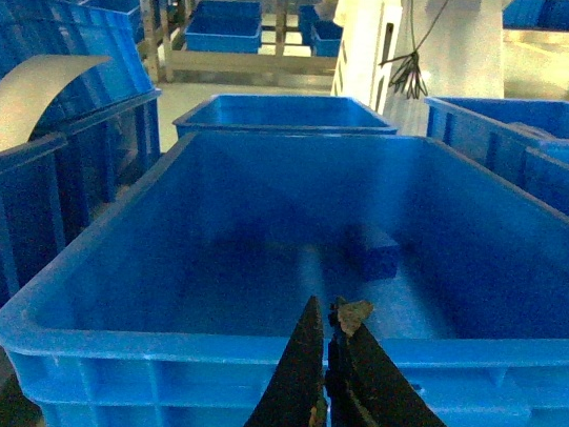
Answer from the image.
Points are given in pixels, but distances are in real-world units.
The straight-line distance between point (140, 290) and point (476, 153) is 61.1 cm.
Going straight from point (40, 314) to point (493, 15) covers 131.5 cm.
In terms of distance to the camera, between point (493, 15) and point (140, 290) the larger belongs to point (493, 15).
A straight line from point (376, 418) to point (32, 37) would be 63.6 cm long.
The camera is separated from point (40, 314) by 18.0 cm.
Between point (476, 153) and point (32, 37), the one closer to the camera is point (32, 37).
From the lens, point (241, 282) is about 50.6 cm away.
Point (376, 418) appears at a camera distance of 6.5 cm.
